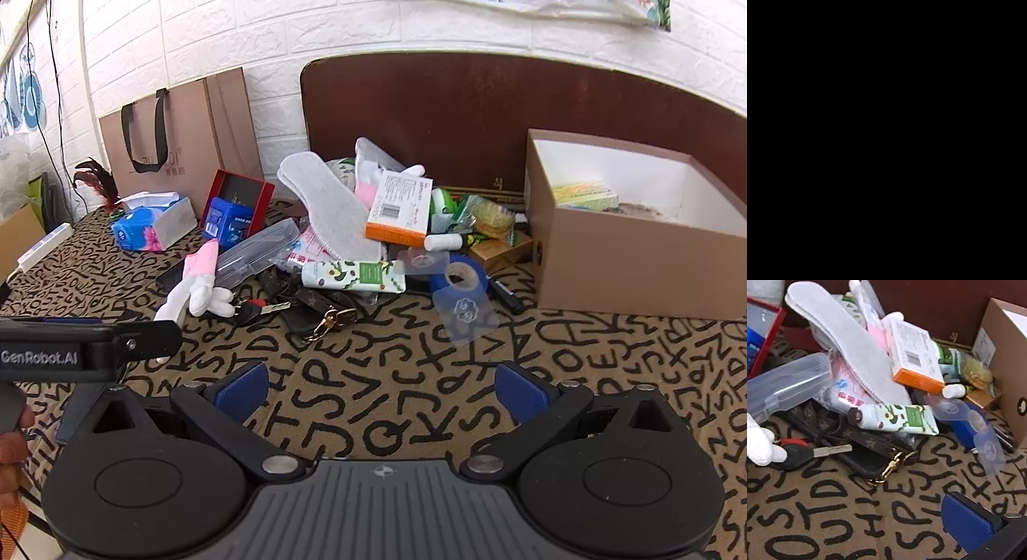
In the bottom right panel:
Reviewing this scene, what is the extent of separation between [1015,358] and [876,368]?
8.98 inches

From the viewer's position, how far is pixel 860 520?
278 millimetres

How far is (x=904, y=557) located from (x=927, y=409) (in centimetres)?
18.9

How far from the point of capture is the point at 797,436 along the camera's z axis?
336 mm

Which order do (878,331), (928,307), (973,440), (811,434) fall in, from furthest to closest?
1. (928,307)
2. (878,331)
3. (973,440)
4. (811,434)

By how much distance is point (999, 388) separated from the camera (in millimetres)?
512

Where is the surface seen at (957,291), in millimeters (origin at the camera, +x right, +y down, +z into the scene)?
(132, -230, 560)

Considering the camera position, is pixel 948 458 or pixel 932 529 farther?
pixel 948 458

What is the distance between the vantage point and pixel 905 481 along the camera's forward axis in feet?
1.092

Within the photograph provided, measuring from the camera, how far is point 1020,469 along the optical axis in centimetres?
39.4

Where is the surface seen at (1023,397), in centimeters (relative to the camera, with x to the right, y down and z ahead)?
(19.6, -3.1, 44.2)

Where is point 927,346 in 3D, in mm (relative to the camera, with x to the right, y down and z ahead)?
(58, -102, 451)

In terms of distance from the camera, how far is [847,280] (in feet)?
1.721

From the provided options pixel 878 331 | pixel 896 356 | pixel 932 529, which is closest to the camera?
pixel 932 529

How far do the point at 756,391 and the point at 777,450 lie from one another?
73mm

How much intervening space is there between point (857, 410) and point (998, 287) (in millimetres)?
414

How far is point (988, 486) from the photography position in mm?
356

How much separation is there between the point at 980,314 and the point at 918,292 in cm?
13.1

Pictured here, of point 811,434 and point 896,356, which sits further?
point 896,356

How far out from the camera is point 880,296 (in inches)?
21.68

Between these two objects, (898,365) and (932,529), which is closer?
(932,529)

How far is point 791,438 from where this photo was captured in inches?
13.02

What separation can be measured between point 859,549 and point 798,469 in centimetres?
10.0
